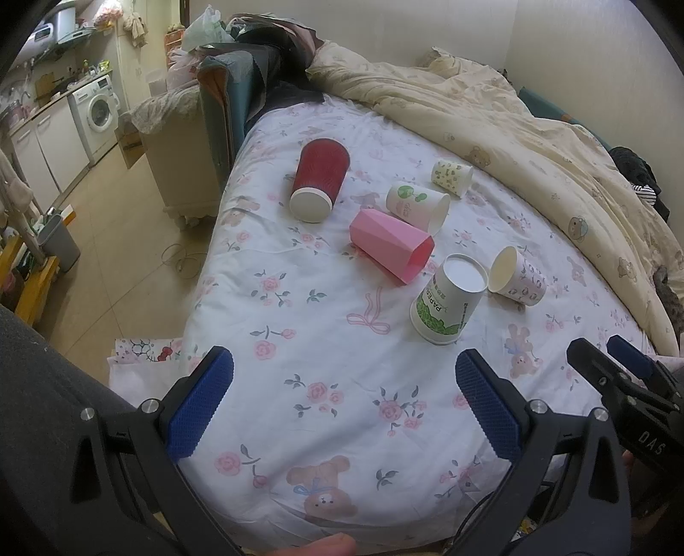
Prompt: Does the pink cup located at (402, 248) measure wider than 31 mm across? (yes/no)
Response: yes

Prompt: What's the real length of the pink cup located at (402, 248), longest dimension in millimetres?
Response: 107

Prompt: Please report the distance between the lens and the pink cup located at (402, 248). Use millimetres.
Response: 283

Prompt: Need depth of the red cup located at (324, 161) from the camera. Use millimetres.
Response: 369

